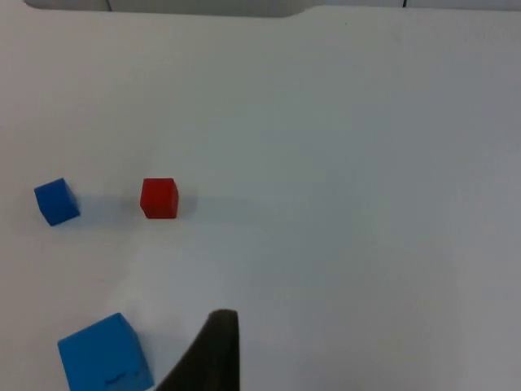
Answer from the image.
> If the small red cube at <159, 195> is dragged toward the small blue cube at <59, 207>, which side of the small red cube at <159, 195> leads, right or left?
left
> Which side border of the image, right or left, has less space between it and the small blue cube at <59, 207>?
left
